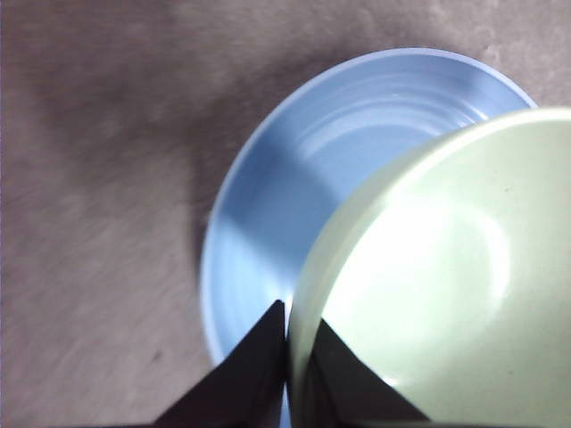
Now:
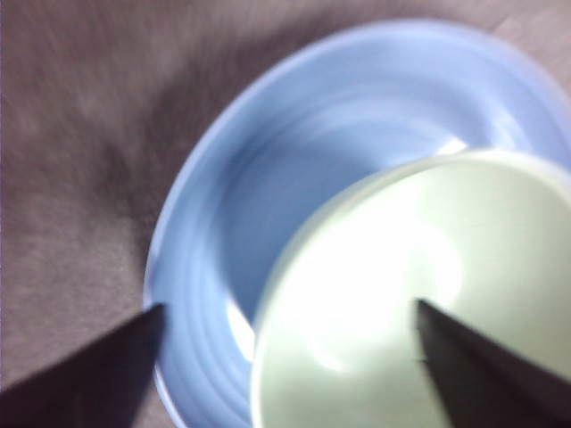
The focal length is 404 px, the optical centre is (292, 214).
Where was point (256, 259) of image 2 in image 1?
[288, 242]
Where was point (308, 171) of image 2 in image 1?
[330, 168]
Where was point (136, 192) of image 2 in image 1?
[191, 183]
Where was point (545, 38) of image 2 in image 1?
[521, 63]
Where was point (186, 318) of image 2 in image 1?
[231, 290]
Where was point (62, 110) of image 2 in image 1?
[135, 114]
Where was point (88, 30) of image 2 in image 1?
[160, 51]
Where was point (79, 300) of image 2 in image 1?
[141, 275]
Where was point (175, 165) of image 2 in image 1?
[223, 161]
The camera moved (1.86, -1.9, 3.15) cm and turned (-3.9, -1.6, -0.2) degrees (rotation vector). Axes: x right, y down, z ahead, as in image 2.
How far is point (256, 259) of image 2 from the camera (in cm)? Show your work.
In image 1: (288, 242)
Lens distortion: small
With the camera's turn undone = (288, 242) rotated by (3.9, 1.6, 0.2) degrees = (299, 214)
Disparity in y = 214 − 259 = -45 px
Pixels from centre = 214 − 214 = 0 px
Depth = (focal length × move down − pixels from centre × move ahead) / disparity = (404 × (-1.9) − 0 × 3.15) / (-45) = (-767.6 − 0) / (-45) = -767.6 / (-45) = 17.1 cm
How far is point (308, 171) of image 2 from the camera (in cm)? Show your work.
In image 1: (330, 168)
Lens distortion: small
With the camera's turn undone = (330, 168) rotated by (3.9, 1.6, 0.2) degrees = (342, 140)
Disparity in x = 342 − 308 = 34 px
Pixels from centre = 342 − 292 = 50 px
Depth = (focal length × move right − pixels from centre × move ahead) / disparity = (404 × 1.86 − 50 × 3.15) / 34 = (751.44 − 157.5) / 34 = 593.94 / 34 = 17.5 cm
